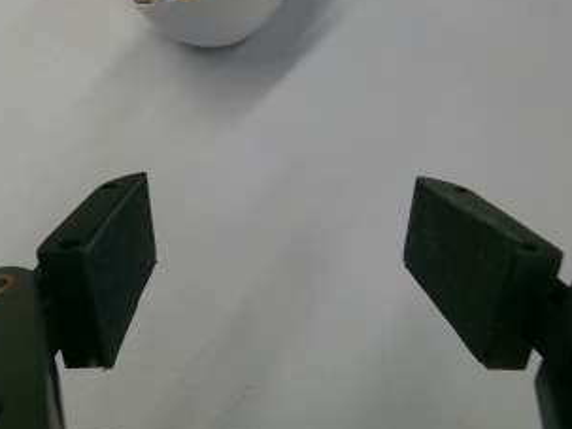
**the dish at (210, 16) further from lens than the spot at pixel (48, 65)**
No

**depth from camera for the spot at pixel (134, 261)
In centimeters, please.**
Its depth is about 9.3 cm.

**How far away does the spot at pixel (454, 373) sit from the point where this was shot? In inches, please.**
About 6.6 in.

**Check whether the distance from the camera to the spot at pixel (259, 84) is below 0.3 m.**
Yes

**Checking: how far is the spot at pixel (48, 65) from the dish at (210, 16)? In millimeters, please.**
Around 108 mm, point to point.

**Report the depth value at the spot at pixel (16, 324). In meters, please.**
Roughly 0.060 m from the viewpoint.

